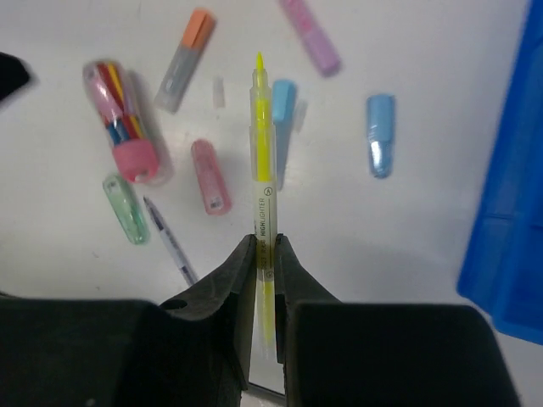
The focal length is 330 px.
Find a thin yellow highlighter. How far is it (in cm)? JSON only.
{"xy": [263, 131], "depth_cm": 12.7}
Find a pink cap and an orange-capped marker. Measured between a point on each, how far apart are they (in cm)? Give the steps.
Pink cap: at (134, 156), depth ≈ 35.0 cm
Orange-capped marker: at (200, 25), depth ≈ 35.9 cm
Gap in the image plane ≈ 15.8 cm
Depth gap = 35.9 - 35.0 = 0.9 cm
Total distance = √(gap in the image plane² + depth gap²) = √(15.8² + 0.9²) = 15.8 cm
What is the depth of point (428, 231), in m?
0.345
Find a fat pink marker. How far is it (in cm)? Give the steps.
Position in the image: (317, 44)
Edges: (302, 39), (319, 29)
Size in the image = √((319 - 302)² + (39 - 29)²) = 20 px
True size ≈ 2.1 cm
Distance from the camera = focal length × true size / size in the image = 330 × 2.1 / 20 = 34.6 cm
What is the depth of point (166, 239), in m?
0.381
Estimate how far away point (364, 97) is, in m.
0.352
